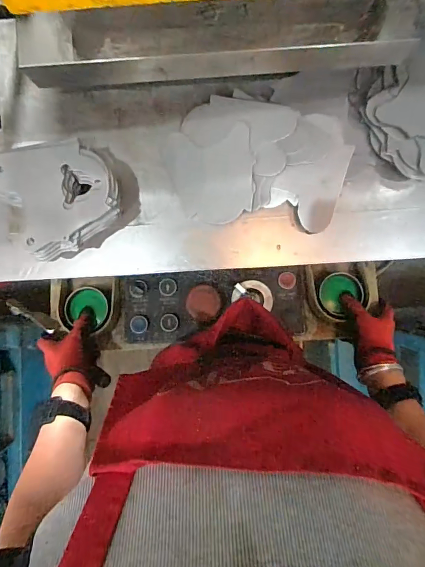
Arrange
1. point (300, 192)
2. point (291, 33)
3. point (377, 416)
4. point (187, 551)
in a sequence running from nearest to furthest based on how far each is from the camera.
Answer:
point (187, 551) → point (377, 416) → point (291, 33) → point (300, 192)

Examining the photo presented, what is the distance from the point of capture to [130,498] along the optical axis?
220mm

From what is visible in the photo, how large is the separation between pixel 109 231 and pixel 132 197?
6.0 cm

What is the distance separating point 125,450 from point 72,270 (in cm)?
37.4

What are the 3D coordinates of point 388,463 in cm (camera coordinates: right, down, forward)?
(10.7, 10.8, 22.9)

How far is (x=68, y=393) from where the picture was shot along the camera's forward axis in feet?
1.65

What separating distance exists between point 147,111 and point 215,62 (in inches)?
6.00

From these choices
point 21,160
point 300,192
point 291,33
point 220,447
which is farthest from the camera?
point 300,192

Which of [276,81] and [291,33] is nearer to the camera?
[291,33]

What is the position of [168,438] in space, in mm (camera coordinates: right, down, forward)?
(-28, 100, 245)

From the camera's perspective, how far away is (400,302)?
1.39m

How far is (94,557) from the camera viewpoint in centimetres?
19.9

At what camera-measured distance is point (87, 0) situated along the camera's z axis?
23.9 centimetres

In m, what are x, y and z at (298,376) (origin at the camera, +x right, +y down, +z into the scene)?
(0.069, 0.074, 0.304)

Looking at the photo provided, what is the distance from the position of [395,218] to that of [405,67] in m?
0.20

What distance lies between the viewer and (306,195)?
533 mm

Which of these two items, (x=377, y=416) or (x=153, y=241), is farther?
(x=153, y=241)

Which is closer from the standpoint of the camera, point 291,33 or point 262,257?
point 291,33

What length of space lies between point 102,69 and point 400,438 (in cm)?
46.7

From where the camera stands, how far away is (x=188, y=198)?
555 mm

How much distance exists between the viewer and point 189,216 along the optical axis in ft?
1.82

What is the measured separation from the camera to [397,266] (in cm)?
138.5

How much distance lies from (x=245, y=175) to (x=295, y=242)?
120mm
